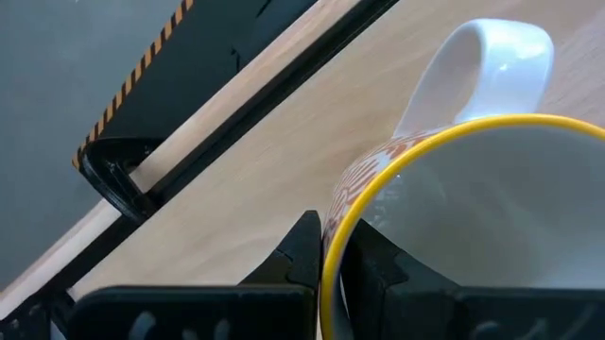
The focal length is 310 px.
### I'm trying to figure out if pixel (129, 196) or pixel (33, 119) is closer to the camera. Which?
Pixel (129, 196) is closer.

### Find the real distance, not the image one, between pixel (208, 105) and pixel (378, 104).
About 0.122 m.

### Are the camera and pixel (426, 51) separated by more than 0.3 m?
no

